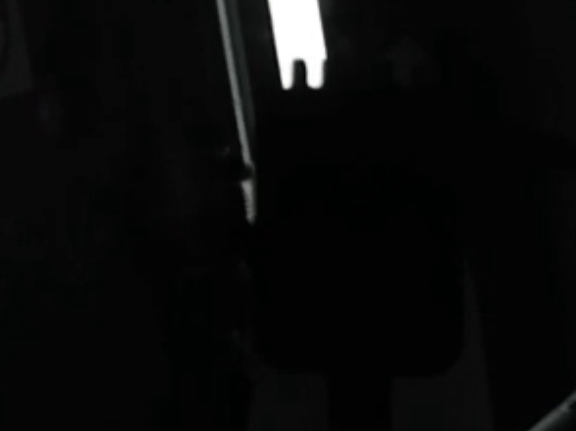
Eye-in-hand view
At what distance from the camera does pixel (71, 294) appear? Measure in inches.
3.0 in
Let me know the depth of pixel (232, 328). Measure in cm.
7.5 cm
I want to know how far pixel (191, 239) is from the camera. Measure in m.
0.076 m
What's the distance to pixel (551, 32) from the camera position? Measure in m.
0.072 m
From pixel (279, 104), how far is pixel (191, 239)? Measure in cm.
1.2 cm
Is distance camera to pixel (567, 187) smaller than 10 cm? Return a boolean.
true
